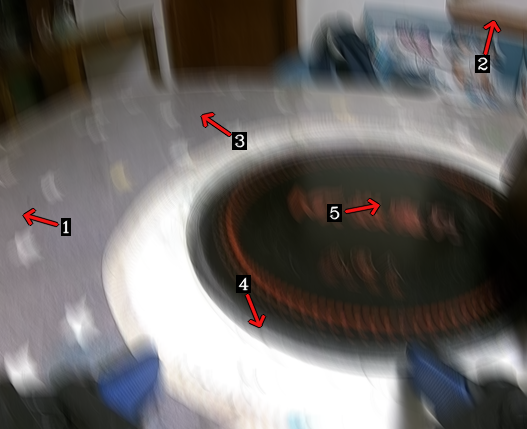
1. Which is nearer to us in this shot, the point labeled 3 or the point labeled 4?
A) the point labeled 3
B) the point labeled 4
B
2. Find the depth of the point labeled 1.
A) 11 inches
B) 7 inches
A
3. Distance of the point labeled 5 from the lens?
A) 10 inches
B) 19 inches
A
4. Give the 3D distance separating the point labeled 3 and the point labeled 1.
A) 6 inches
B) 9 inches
B
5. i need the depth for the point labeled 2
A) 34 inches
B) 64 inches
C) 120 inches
B
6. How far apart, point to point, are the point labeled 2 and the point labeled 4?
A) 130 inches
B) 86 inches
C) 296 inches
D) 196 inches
B
